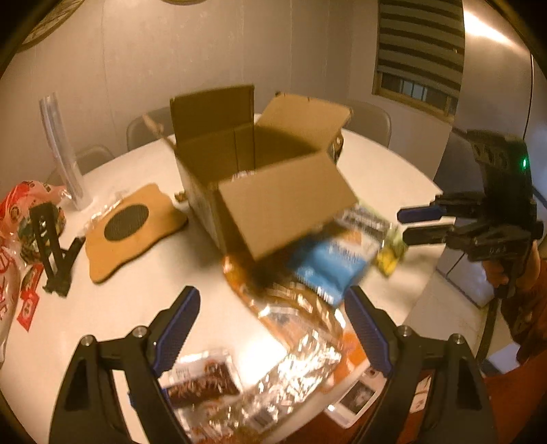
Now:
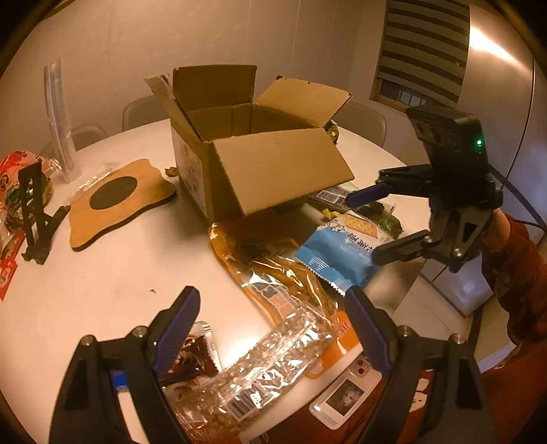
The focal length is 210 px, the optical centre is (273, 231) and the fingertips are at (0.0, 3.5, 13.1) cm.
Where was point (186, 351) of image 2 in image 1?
[211, 376]
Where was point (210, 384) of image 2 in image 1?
[234, 402]
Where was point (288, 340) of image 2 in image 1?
[301, 361]
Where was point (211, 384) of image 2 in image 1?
[235, 403]
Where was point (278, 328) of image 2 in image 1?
[292, 352]
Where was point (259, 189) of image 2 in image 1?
[266, 229]
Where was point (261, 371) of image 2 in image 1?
[278, 389]
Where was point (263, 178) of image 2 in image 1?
[268, 218]
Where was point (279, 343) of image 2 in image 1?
[293, 365]
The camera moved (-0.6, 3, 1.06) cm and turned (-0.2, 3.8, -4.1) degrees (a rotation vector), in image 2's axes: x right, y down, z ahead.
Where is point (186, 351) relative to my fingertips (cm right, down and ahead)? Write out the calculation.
Same point in image 1: (211, 376)
Lens distortion: too large to triangulate
Estimated depth ≈ 13.0 cm
Right of the camera ≈ -6.6 cm
Down from the camera ≈ 9.2 cm
From the fingertips = (right, down, depth) - fingertips = (-6.6, 9.2, 13.0) - (0.0, 3.5, 13.1) = (-6.6, 5.7, -0.1) cm
Between the fingers? no
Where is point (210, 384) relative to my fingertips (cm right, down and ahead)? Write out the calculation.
Same point in image 1: (234, 402)
Lens distortion: too large to triangulate
Estimated depth ≈ 11.7 cm
Right of the camera ≈ -4.6 cm
Down from the camera ≈ 11.1 cm
From the fingertips = (right, down, depth) - fingertips = (-4.6, 11.1, 11.7) - (0.0, 3.5, 13.1) = (-4.6, 7.6, -1.4) cm
Between the fingers? no
